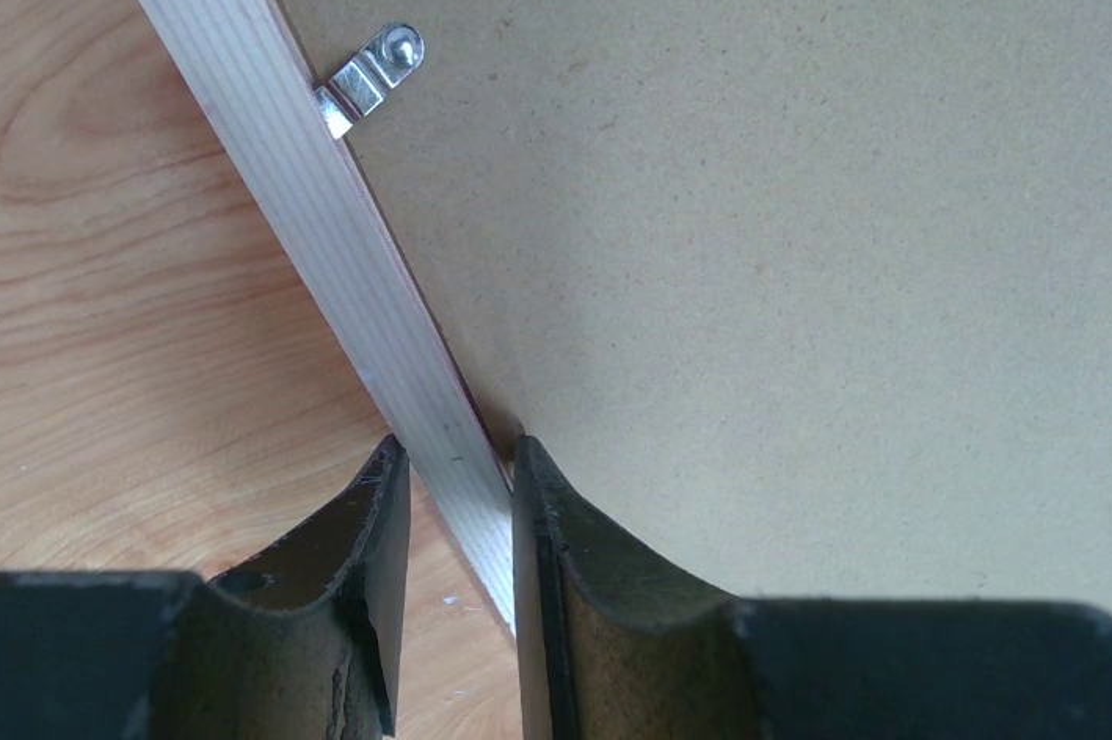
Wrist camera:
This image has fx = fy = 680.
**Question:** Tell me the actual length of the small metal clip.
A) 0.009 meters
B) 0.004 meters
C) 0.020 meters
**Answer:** C) 0.020 meters

